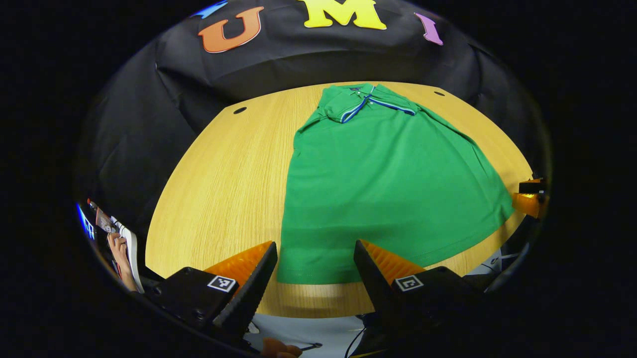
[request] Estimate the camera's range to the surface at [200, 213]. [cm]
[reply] 20.8
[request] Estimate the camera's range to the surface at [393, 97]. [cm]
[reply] 35.1
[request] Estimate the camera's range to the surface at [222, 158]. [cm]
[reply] 29.1
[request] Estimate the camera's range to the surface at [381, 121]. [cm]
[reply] 28.3
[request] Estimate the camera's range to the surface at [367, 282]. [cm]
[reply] 9.7
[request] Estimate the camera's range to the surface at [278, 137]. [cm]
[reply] 30.0
